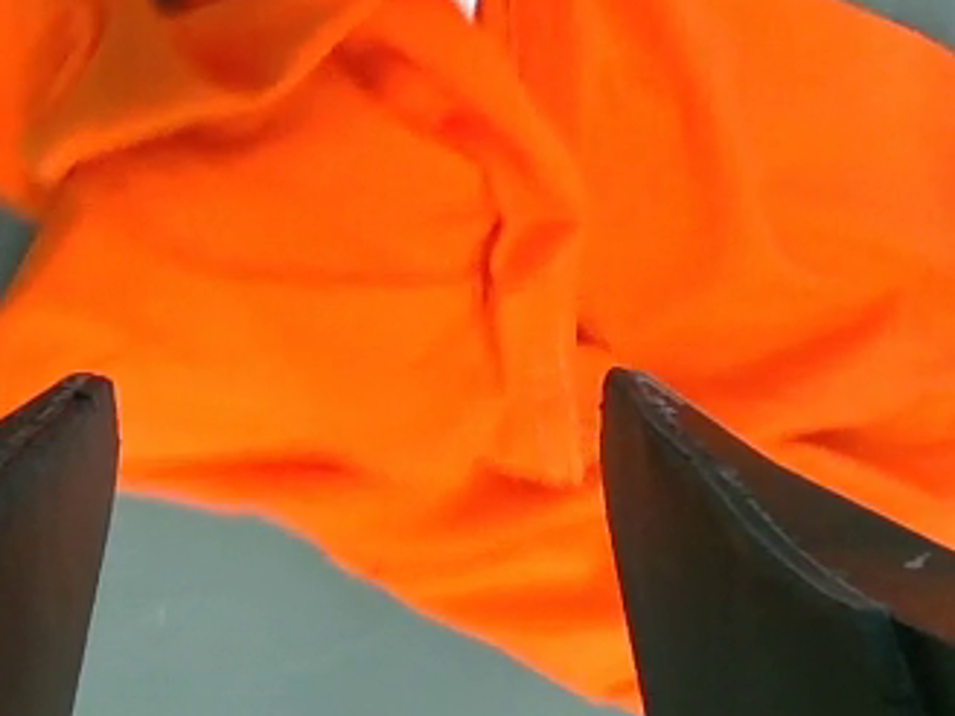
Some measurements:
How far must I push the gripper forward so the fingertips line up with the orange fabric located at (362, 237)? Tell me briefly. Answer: 3.1 inches from the fingertips.
